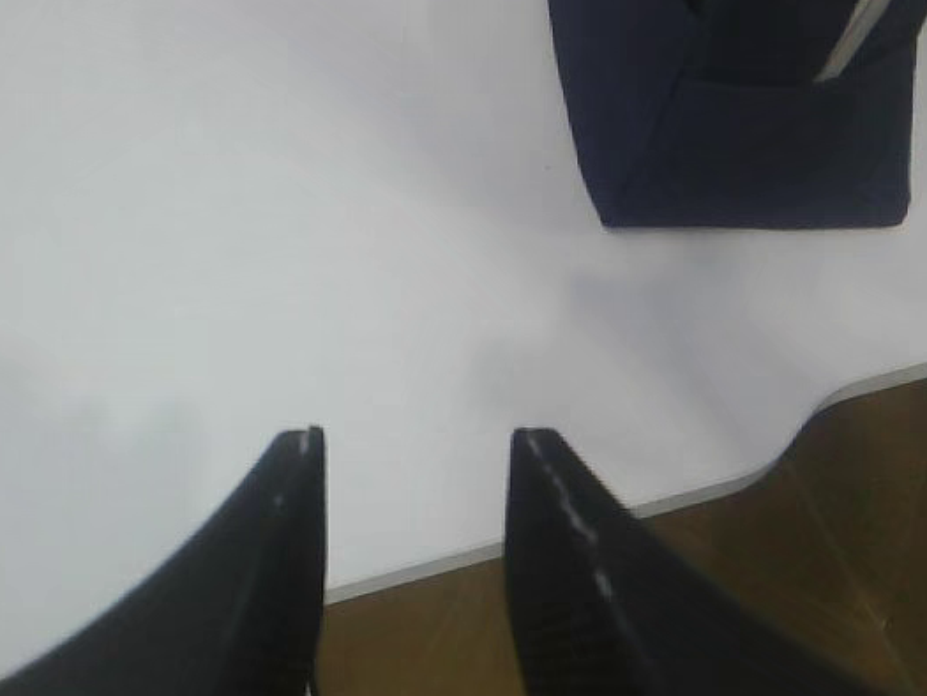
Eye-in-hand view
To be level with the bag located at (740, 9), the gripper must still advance 0.23m.
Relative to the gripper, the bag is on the right.
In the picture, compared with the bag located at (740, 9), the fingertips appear lower.
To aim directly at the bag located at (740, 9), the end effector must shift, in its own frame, up.
